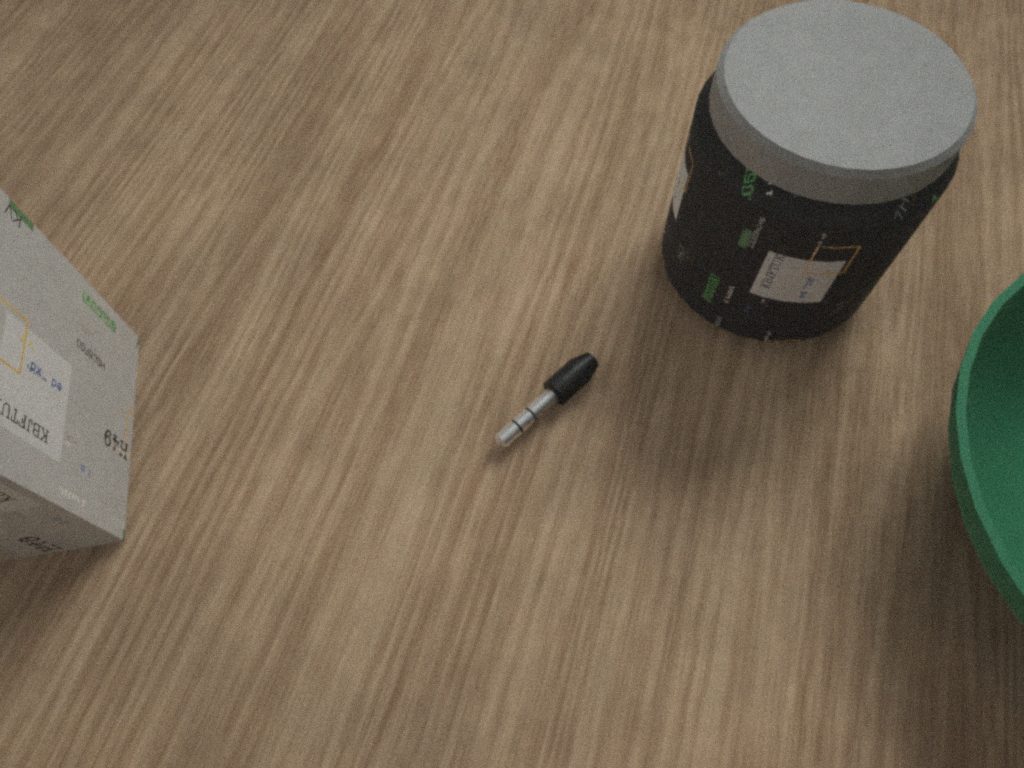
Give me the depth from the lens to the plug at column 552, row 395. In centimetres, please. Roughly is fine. 28
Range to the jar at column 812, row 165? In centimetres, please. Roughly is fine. 22
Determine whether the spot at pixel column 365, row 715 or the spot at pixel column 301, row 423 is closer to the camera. spot at pixel column 365, row 715
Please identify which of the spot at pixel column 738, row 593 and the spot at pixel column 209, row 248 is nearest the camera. spot at pixel column 738, row 593
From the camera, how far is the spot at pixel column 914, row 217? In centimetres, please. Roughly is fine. 24
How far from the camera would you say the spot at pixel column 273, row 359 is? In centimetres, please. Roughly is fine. 30
